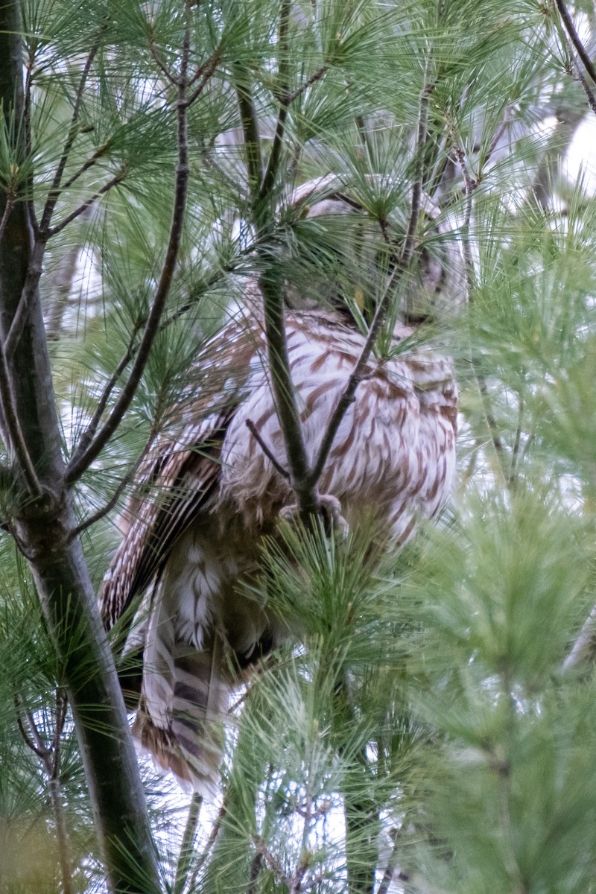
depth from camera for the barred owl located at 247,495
Close to 129.1 cm.
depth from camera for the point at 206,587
Close to 134.7 cm.
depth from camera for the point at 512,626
Close to 76.0 cm.
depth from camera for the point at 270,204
Close to 98.0 cm.
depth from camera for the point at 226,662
Close to 136.3 cm.
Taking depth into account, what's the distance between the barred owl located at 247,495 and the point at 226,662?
Best guess: 15.5 cm.
